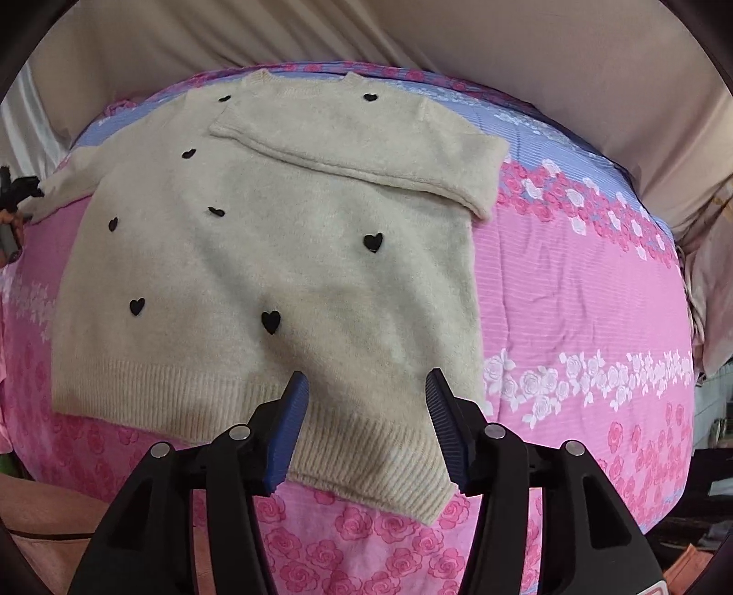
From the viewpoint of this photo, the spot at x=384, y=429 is 0.187 m away.
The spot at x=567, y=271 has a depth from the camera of 0.278 m.
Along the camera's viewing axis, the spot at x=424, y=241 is 0.251 m out.
